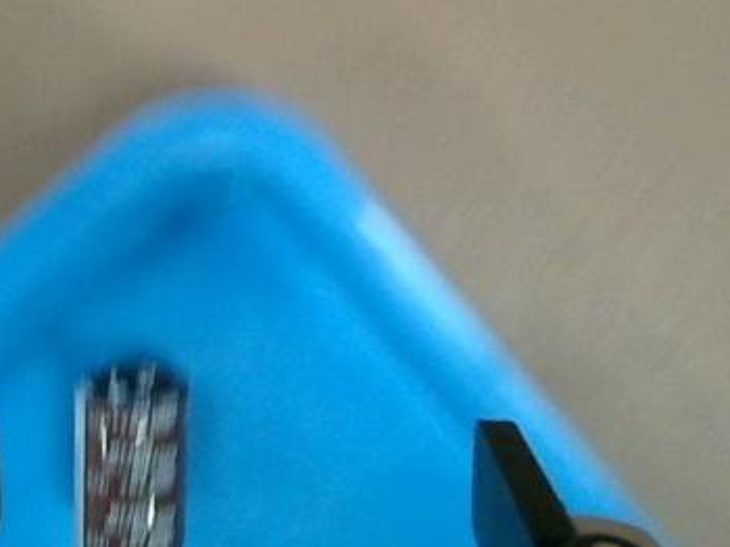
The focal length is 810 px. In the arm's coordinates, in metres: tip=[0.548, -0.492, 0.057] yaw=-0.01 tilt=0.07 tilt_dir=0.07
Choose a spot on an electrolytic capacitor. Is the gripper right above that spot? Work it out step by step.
Electrolytic capacitor: pixel (128, 464)
Going straight down, the gripper lands at: (233, 364)
Gap right in the picture ≈ -0.027 m
Gap up in the picture ≈ -0.014 m
Picture right, in the arm's axes = (cos(yaw), sin(yaw)) = (cos(-0.01), sin(-0.01)) = (1.000, -0.010)
Picture up, in the arm's axes = (-sin(yaw), cos(yaw)) = (0.010, 1.000)
Move = gap right × picture right + gap up × picture up = -0.027 × (1.000, -0.010) + (-0.014) × (0.010, 1.000) = (-0.027, -0.014) m
Target = tip + move = (0.548, -0.492) + (-0.027, -0.014) = (0.521, -0.506) m
Length of the move = √((-0.027)² + (-0.014)²) = 0.030 m
Lined up (within 0.02 m)? 0.030 ≥ 0.02, so no
